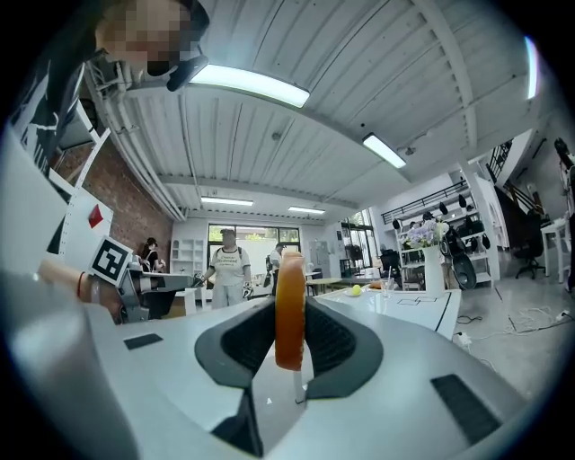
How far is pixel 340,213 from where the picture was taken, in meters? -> 5.095 meters
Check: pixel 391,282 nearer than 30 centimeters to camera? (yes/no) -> No
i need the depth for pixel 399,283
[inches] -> 104.3 inches
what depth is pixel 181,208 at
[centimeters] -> 366.9 centimeters
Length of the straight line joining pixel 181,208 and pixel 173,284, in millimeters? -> 4840 millimeters
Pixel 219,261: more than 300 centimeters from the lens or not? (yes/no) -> No
